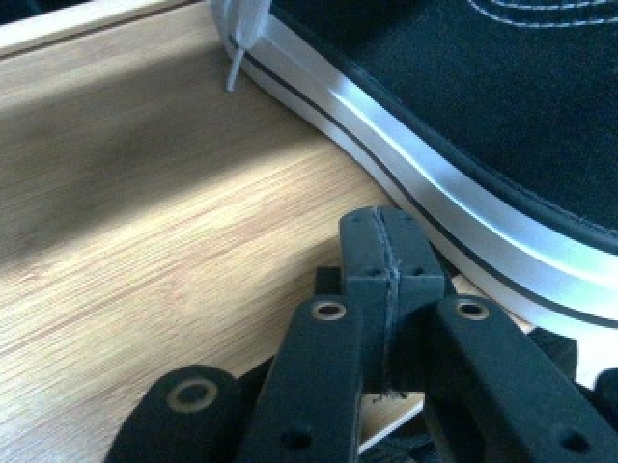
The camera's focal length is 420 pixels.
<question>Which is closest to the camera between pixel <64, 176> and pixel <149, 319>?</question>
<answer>Pixel <149, 319>.</answer>
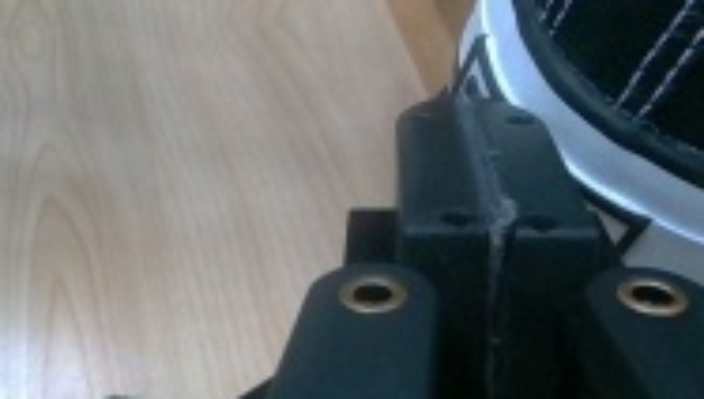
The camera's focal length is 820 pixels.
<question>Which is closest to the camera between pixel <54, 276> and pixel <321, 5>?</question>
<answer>Pixel <54, 276>.</answer>
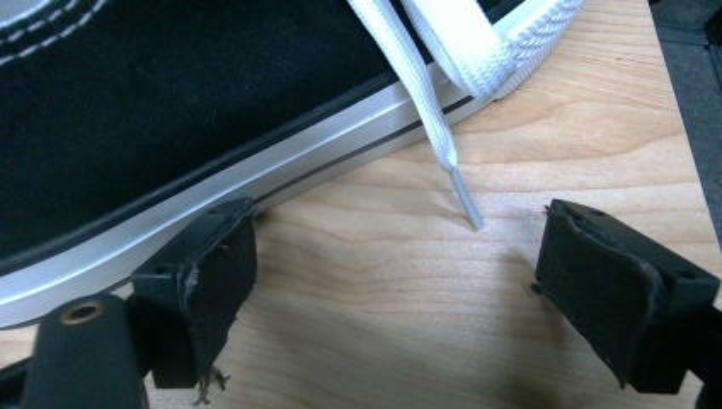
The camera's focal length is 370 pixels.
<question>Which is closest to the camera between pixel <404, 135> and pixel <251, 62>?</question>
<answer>Pixel <251, 62>.</answer>
